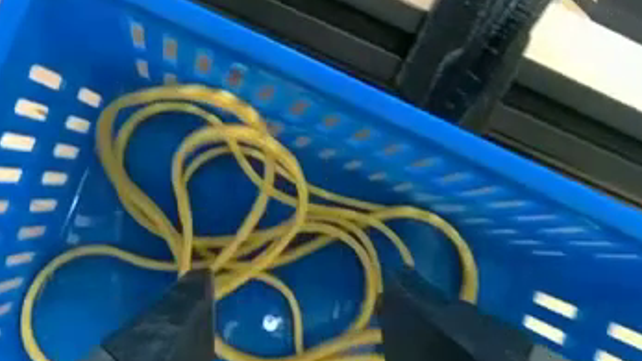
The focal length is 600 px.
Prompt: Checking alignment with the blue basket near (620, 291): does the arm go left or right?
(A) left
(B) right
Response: (B) right

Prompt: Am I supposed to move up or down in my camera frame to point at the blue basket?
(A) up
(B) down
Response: (B) down

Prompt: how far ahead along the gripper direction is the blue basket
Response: 28 mm

